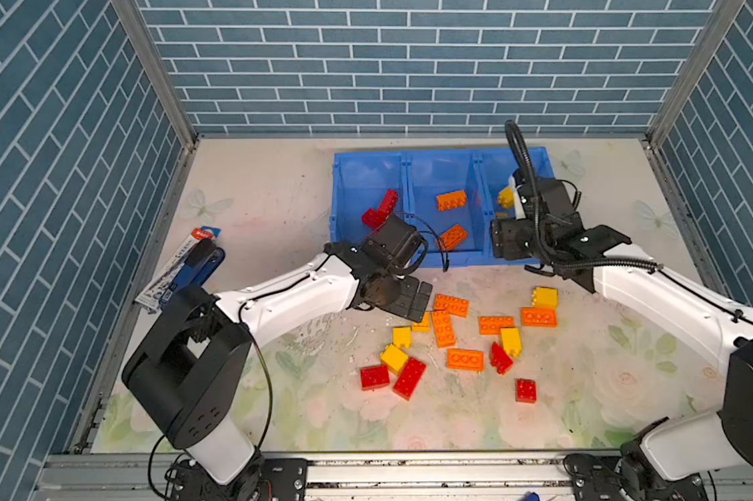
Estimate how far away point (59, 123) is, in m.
0.805
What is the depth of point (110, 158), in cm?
94.9
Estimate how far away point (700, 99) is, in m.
1.110
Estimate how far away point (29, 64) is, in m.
0.748
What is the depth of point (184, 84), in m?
1.162
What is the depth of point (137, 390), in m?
0.468
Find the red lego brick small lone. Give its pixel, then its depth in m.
(525, 391), 0.836 m
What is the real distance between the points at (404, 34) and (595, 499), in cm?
90.3
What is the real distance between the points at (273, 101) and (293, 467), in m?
0.791
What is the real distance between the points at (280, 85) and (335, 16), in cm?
23.7
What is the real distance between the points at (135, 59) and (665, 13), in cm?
112.6
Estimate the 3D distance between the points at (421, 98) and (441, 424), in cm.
71.8
